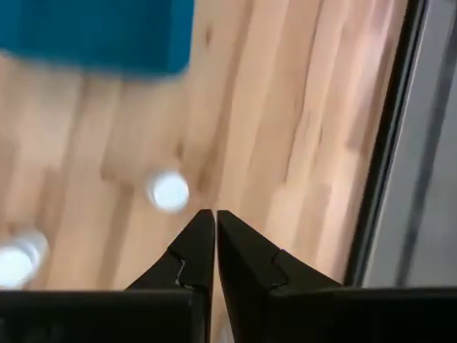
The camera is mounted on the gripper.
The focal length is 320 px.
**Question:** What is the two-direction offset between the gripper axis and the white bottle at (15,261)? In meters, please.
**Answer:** Left by 0.166 meters, down by 0.113 meters.

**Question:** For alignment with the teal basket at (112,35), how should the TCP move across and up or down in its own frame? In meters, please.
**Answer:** Left by 0.101 meters, up by 0.077 meters.

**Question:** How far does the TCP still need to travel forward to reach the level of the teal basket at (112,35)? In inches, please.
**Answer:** Roughly 11.4 inches.

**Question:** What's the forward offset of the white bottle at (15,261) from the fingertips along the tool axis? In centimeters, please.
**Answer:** Roughly 13.5 centimeters.

